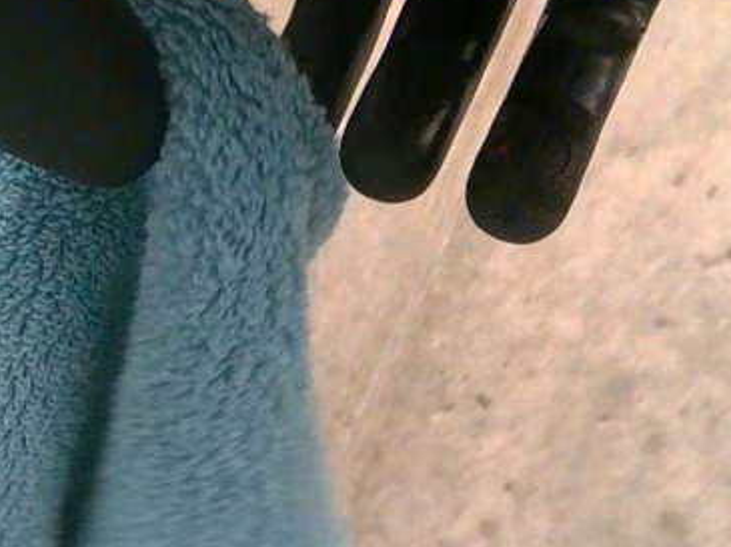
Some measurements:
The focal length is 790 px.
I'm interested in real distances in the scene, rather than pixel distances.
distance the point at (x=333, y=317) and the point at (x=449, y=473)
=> 5.3 in
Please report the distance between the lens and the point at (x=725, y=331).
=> 20.4 in
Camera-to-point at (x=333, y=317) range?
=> 23.0 in
